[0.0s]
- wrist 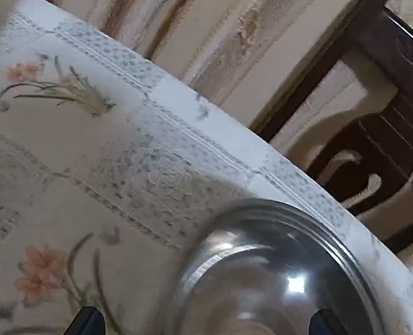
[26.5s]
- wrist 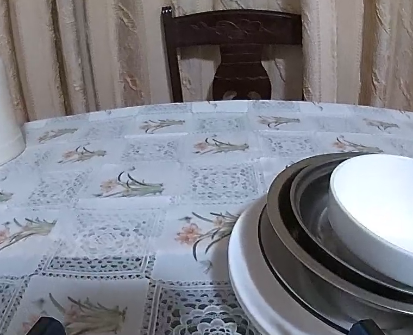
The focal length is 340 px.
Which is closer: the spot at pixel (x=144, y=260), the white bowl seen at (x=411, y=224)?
The white bowl seen at (x=411, y=224).
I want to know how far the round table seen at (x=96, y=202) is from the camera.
Approx. 34.6 cm.
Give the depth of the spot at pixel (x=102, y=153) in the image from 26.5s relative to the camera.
Approx. 47.3 cm.
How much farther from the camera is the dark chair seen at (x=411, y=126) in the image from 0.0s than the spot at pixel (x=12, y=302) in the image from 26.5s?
26.7 cm.
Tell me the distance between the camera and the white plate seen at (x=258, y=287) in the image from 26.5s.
Approx. 16.7 cm.
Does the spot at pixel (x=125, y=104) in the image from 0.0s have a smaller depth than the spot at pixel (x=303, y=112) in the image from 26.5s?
Yes.
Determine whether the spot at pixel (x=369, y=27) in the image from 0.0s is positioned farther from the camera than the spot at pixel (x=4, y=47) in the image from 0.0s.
Yes.
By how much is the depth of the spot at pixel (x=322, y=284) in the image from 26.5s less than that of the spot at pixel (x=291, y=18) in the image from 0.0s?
34.6 cm.
